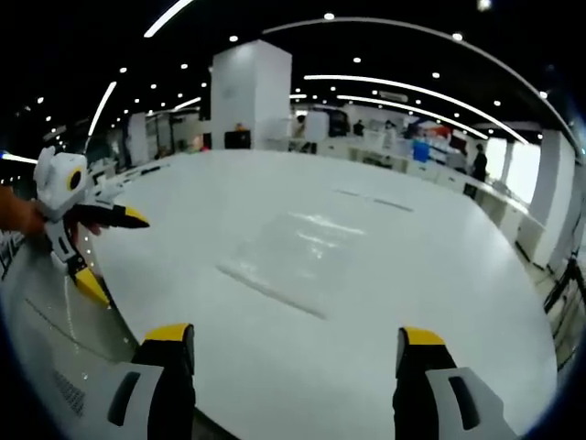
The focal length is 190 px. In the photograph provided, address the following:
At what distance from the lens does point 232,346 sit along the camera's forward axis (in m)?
0.160

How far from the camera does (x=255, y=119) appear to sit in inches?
84.37

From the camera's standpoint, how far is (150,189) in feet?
1.861

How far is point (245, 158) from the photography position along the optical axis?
0.985 m

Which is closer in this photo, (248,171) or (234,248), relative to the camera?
(234,248)

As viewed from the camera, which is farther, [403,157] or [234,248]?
[403,157]

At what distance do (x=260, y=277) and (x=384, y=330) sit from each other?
0.547ft

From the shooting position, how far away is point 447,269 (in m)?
0.262

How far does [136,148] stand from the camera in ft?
10.559

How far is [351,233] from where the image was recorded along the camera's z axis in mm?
350

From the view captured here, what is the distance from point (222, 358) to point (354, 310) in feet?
0.500

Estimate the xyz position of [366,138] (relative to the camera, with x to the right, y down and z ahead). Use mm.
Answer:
(908, -1183, 2086)

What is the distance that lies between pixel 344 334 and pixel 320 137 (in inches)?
95.69

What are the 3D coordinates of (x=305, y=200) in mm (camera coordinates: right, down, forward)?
(29, -84, 478)

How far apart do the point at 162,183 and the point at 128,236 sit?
15.52 inches

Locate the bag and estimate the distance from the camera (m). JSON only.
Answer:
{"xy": [293, 257], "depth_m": 0.286}

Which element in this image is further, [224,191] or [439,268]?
[224,191]

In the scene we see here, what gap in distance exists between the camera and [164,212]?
1.320 feet
